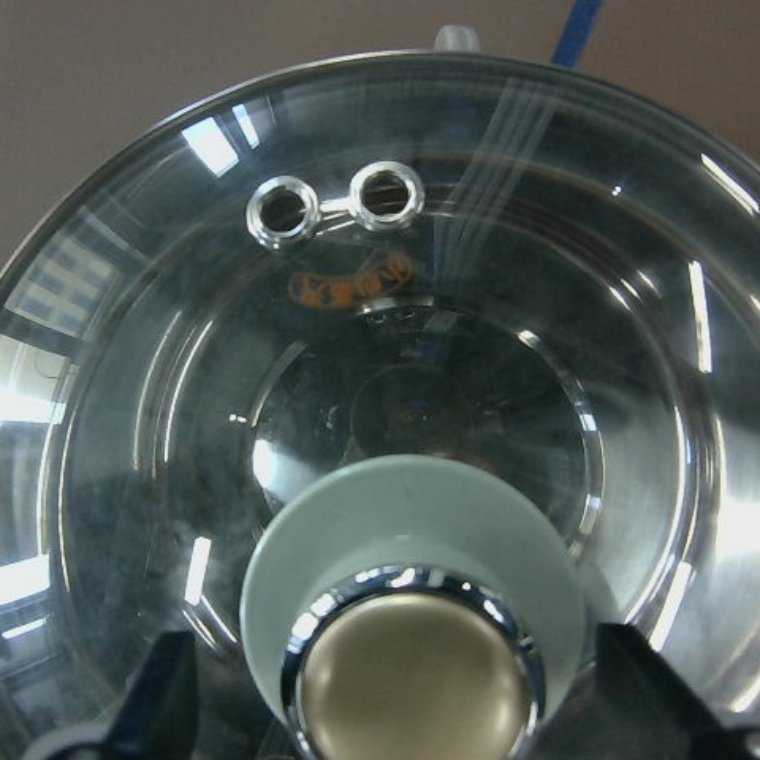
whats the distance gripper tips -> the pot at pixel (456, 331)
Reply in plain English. I estimate 13.1cm.
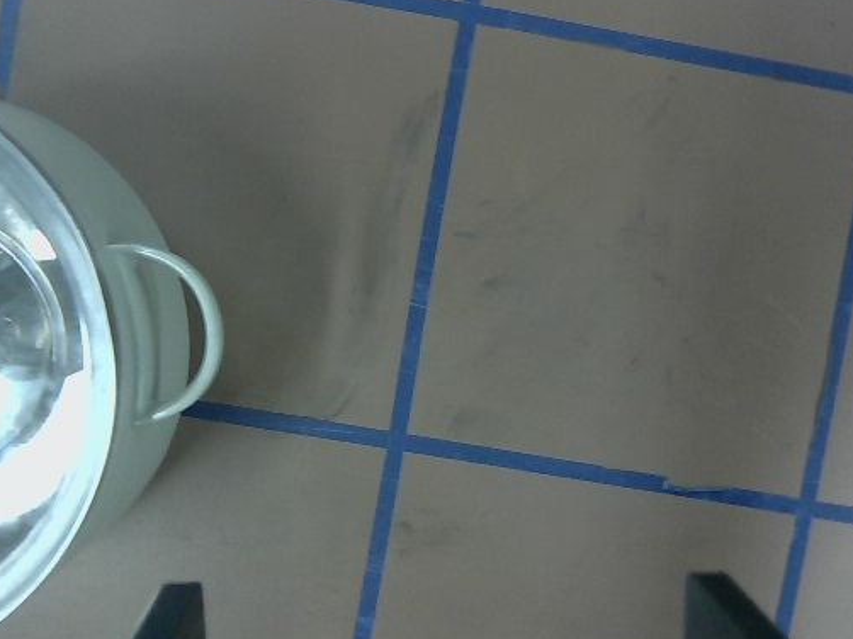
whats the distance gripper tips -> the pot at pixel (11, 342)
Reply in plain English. I estimate 30.1cm.
